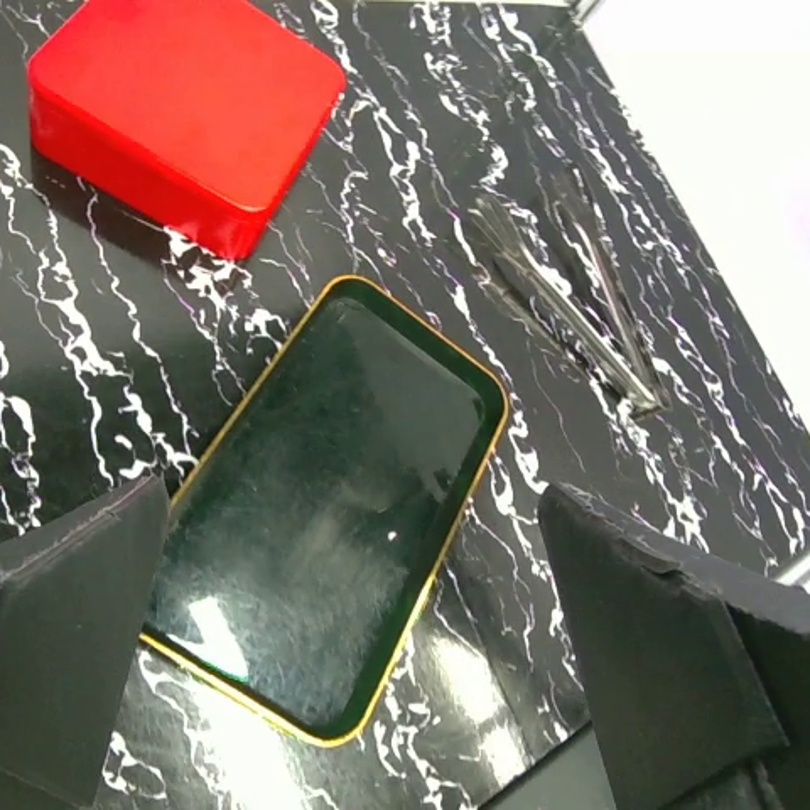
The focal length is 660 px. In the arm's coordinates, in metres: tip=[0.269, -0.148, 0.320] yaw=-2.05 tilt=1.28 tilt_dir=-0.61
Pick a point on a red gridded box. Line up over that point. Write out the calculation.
Red gridded box: at (188, 108)
Going straight down, the gripper lands at: (162, 609)
Offset right in the image ≈ -0.033 m (as if seen from straight overhead; perspective puts the point's pixel right of the landing spot)
Offset up in the image ≈ 0.335 m
Image right, in the arm's axes = (cos(yaw), sin(yaw)) = (cos(-2.05), sin(-2.05)) = (-0.461, -0.887)
Image up, in the arm's axes = (-sin(yaw), cos(yaw)) = (0.887, -0.461)
Move = offset right × image right + offset up × image up = -0.033 × (-0.461, -0.887) + 0.335 × (0.887, -0.461) = (0.312, -0.125) m
New position = tip + move = (0.269, -0.148) + (0.312, -0.125) = (0.581, -0.273) m
Distance to move = √(0.312² + (-0.125)²) = 0.336 m
Lined up before moving (within 0.02 m)? 0.336 ≥ 0.02, so no
